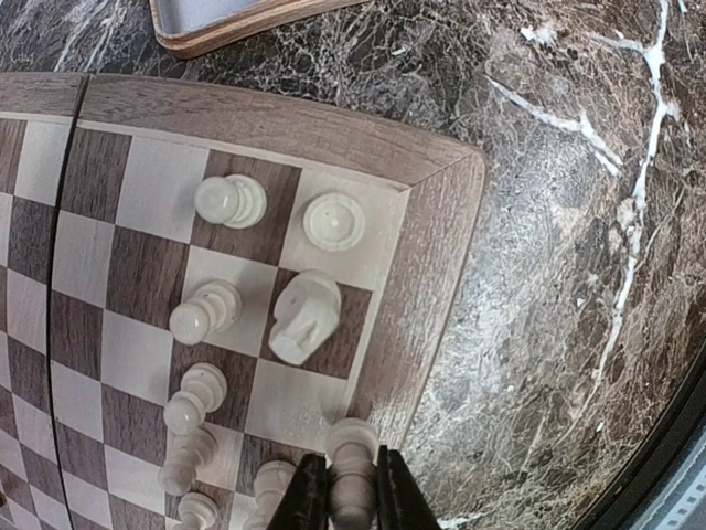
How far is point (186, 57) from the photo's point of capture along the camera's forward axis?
127 millimetres

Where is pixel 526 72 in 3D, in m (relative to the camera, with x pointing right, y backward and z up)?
(0.074, -0.127, 0.078)

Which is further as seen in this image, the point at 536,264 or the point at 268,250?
the point at 536,264

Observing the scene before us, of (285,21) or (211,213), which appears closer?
(211,213)

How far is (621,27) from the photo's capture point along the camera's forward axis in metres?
0.12

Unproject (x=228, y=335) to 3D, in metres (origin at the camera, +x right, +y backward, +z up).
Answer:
(-0.037, -0.117, -0.022)

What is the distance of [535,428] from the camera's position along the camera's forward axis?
0.484 ft

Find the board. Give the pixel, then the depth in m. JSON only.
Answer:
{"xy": [430, 277], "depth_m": 0.114}

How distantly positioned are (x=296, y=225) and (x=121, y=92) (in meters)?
0.08

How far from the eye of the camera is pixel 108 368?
0.12 meters

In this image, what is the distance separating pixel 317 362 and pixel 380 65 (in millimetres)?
109

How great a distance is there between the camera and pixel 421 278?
0.11 meters

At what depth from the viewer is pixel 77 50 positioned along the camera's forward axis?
0.418ft

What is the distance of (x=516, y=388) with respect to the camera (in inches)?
5.70

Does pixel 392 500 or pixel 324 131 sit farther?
pixel 324 131

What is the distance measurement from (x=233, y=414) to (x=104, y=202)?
0.09m

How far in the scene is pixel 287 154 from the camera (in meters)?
0.11

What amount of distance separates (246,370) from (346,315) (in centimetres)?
3.8
